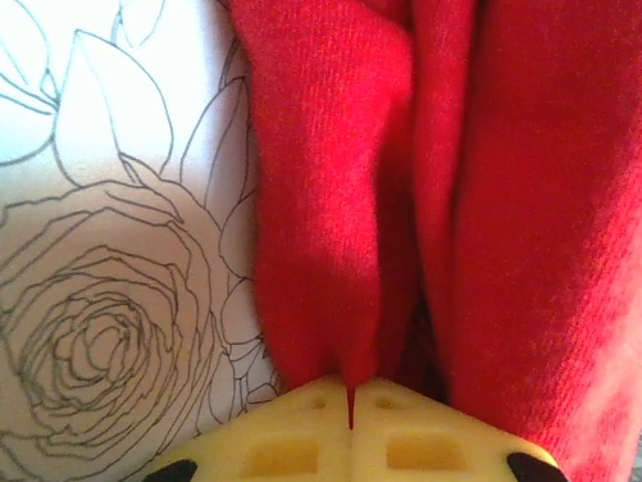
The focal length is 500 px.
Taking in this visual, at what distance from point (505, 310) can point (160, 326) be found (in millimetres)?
47

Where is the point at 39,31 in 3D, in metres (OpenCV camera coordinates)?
(-0.028, -0.021, 0.049)

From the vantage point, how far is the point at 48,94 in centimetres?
5.0

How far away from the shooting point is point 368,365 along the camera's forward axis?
85 mm

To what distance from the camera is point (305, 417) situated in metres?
0.077

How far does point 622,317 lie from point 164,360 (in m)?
0.062

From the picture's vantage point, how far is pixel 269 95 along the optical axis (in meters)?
0.067

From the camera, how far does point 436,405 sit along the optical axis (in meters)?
0.078

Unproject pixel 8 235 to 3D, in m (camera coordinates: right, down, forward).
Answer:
(-0.030, -0.001, 0.049)

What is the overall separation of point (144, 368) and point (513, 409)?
0.051 m

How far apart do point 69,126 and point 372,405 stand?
2.28 inches

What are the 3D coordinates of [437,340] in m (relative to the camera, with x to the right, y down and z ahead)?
(0.019, 0.016, 0.082)

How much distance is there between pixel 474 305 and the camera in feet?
0.239

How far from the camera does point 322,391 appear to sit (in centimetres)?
8.4

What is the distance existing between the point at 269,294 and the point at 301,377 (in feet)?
0.060

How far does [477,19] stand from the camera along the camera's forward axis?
0.065 meters

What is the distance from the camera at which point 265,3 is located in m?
0.062
